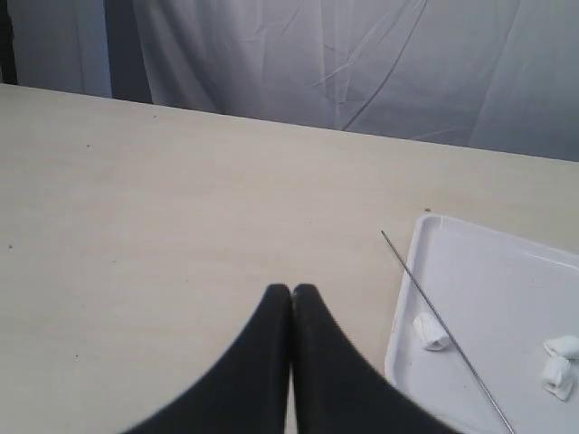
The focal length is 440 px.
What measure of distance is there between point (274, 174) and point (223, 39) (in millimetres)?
366

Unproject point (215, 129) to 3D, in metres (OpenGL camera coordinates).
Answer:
(-0.102, 0.095, -0.631)

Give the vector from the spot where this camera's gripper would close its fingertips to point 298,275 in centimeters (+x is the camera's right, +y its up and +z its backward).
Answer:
(0.8, -3.9, -28.0)

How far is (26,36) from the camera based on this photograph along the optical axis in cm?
85.3

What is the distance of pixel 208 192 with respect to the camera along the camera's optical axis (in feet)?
1.615

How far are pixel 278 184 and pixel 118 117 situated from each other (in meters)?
0.257

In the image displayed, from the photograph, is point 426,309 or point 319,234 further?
point 319,234

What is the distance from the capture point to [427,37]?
755mm

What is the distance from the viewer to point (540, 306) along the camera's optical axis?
0.405 m

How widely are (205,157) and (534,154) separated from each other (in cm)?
64.5

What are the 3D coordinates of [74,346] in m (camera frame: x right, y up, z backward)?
(-0.146, -0.103, -0.308)

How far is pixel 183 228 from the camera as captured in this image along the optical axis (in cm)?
43.3

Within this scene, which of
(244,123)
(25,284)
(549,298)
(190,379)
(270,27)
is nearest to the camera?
(190,379)

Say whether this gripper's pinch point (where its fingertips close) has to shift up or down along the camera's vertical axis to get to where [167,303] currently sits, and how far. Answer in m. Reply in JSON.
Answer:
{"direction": "down", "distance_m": 0.052}

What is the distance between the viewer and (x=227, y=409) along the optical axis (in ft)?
0.208

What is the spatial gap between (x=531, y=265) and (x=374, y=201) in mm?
173

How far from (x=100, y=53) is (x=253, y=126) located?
467mm

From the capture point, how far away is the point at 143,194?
1.541 feet

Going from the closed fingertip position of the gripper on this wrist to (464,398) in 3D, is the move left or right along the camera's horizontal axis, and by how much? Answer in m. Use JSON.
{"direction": "right", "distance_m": 0.121}

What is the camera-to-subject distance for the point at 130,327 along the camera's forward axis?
1.074 ft

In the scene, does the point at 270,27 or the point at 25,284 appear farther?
the point at 270,27

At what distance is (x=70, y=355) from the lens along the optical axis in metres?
0.302

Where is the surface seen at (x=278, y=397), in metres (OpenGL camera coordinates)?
(-0.001, -0.031, -0.069)

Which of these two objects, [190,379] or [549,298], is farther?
[549,298]

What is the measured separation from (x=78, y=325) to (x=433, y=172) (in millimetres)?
472

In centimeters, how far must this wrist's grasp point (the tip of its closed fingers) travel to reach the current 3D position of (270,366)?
4.3

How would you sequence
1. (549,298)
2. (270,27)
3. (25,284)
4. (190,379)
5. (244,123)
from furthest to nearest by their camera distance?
(270,27)
(244,123)
(549,298)
(25,284)
(190,379)
